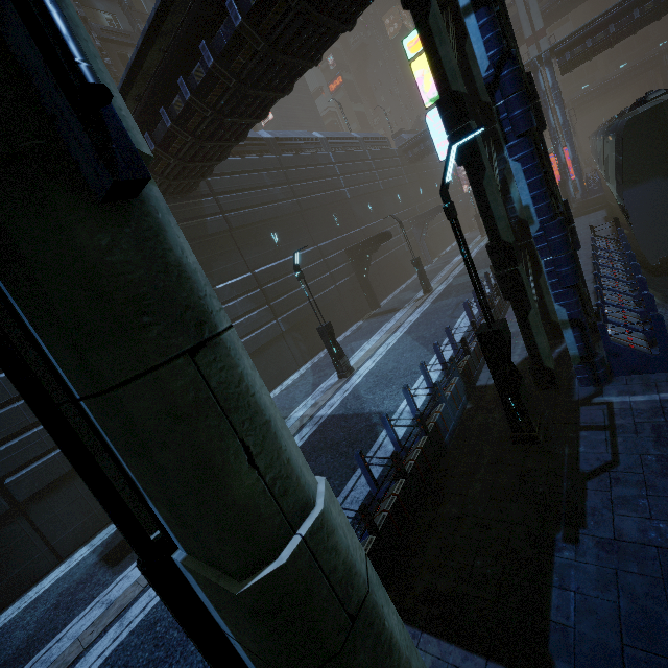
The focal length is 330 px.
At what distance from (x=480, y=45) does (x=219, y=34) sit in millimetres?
6526

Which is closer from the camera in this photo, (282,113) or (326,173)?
(326,173)

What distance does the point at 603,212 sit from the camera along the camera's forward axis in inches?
854

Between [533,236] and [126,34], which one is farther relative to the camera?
[126,34]

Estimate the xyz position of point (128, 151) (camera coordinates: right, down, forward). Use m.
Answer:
(-0.77, -0.69, 1.26)

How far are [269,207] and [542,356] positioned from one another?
657 inches

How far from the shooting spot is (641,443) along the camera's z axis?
553 cm

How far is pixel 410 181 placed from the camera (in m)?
35.3

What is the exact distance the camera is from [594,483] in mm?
5238

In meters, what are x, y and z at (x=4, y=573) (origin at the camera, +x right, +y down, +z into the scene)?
(-9.33, 6.79, 9.46)

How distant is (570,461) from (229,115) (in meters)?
12.7

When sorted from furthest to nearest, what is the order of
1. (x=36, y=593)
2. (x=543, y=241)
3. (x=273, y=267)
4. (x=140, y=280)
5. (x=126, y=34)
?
(x=126, y=34), (x=273, y=267), (x=36, y=593), (x=543, y=241), (x=140, y=280)

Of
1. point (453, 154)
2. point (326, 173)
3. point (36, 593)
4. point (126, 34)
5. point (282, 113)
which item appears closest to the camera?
point (453, 154)

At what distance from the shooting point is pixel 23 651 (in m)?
7.41

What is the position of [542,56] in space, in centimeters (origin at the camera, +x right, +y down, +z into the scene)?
(1657, -2205, 2658)

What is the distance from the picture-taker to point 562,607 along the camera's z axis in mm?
4004

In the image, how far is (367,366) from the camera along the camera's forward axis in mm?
14469

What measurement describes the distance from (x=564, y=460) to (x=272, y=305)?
1492cm

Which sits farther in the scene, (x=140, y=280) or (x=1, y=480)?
(x=1, y=480)

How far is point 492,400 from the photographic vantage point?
27.5 feet

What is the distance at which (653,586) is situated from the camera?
12.5ft

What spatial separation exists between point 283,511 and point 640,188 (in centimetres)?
1494

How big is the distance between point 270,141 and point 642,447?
23099 mm
